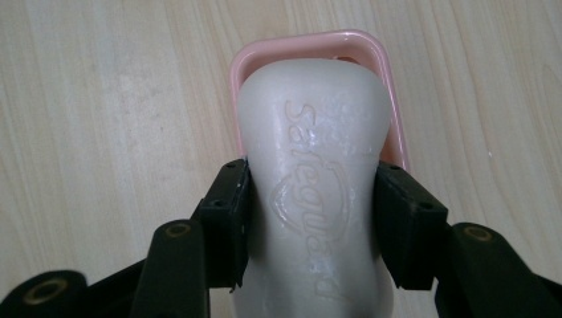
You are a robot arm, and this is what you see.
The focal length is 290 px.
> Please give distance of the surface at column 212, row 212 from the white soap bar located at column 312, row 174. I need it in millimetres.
25 mm.
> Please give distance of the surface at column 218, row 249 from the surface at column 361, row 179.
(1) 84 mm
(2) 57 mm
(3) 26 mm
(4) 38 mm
4
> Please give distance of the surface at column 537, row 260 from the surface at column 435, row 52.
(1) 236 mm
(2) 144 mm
2
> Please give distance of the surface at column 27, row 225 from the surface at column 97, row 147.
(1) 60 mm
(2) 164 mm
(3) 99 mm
1
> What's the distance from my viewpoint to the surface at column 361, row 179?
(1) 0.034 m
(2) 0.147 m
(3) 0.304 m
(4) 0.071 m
4
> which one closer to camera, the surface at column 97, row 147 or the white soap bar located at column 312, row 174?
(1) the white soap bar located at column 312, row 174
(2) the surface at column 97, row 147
1
